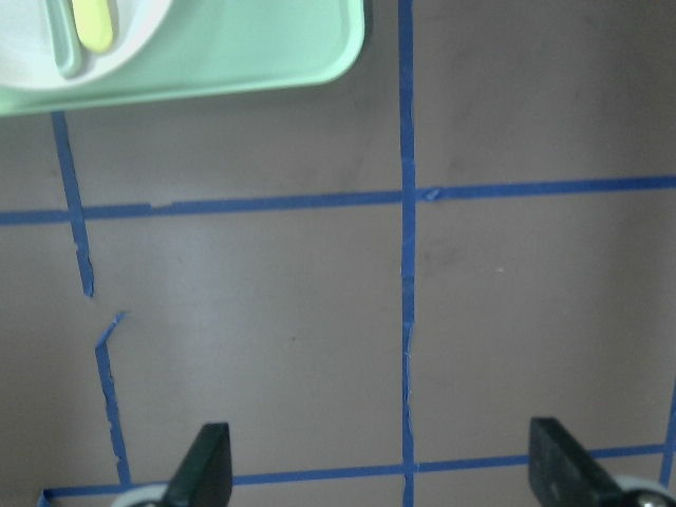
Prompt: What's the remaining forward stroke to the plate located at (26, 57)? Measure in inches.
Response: Around 7.1 inches

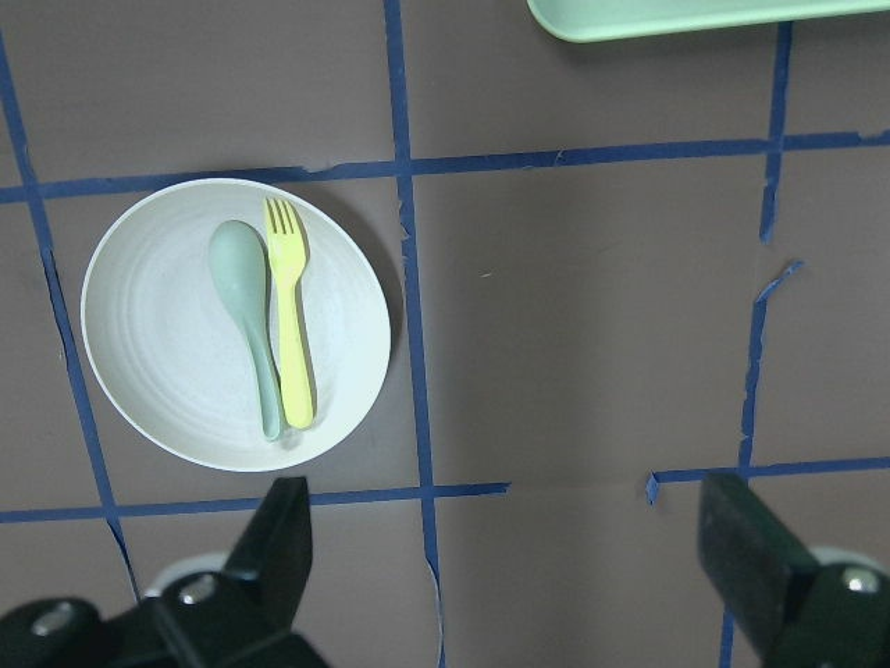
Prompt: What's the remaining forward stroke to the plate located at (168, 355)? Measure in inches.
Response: Around 11.2 inches

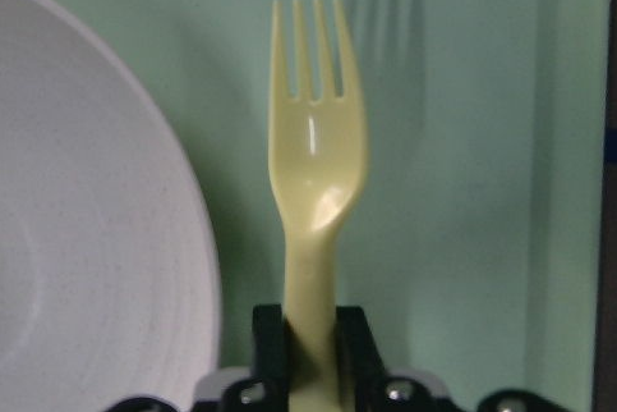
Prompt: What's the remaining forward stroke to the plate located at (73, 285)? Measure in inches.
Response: Around 1.1 inches

